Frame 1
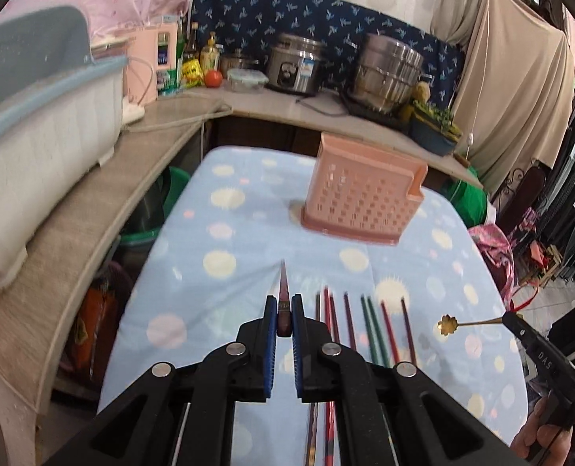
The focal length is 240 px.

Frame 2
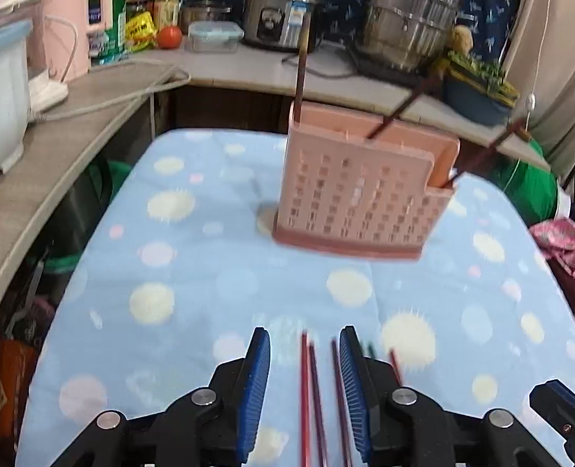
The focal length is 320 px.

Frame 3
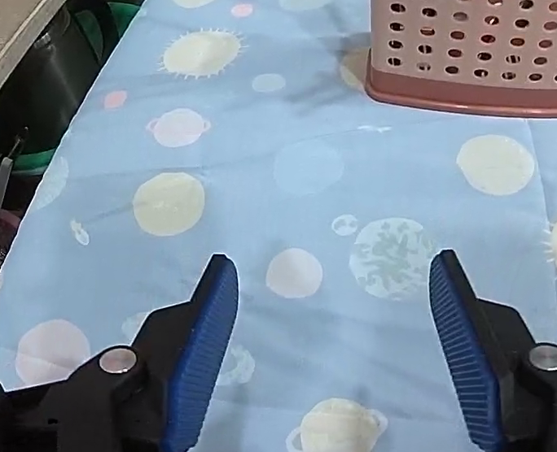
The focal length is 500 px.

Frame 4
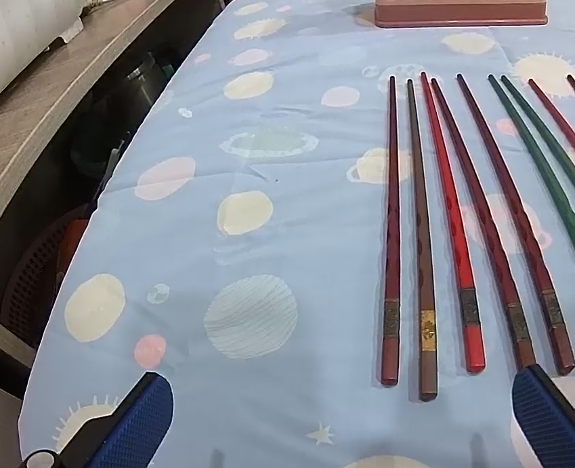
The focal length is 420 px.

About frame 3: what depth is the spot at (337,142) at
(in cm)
Roughly 31.6cm.
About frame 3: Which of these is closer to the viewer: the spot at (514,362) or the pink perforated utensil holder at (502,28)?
The spot at (514,362).
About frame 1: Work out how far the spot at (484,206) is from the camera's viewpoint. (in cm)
Roughly 96.5cm.
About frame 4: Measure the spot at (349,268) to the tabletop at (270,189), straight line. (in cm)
Roughly 7.9cm.
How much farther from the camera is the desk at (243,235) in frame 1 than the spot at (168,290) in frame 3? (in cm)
9.4cm.
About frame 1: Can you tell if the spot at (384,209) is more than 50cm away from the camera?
No.
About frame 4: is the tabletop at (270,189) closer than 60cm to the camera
Yes.
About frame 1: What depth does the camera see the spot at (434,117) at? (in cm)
Roughly 72.0cm.
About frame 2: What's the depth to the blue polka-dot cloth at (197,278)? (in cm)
Roughly 31.9cm.
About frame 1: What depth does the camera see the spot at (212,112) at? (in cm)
Roughly 55.0cm.
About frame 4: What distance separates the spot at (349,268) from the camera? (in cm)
Roughly 20.8cm.
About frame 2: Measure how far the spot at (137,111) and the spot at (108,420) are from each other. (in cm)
Roughly 72.9cm.
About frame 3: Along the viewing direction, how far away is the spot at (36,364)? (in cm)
Roughly 25.3cm.
